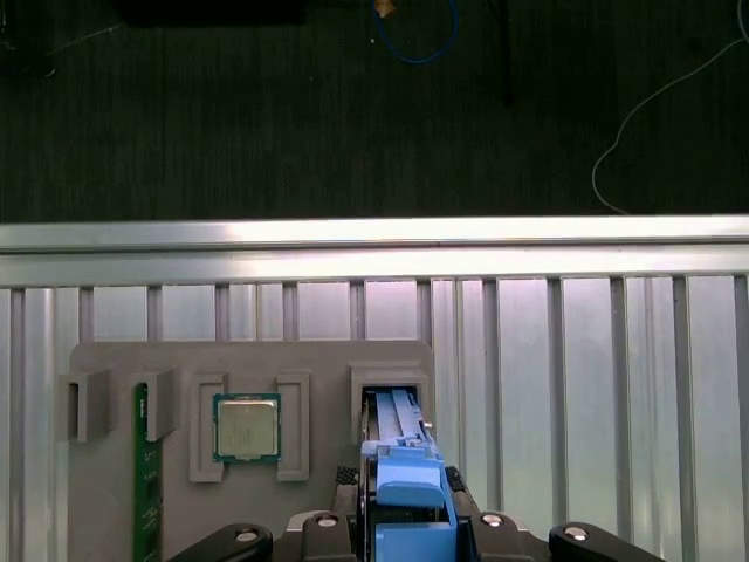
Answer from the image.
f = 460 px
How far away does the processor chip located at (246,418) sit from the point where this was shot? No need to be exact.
About 10 inches

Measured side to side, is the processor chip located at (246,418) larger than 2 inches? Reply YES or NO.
NO

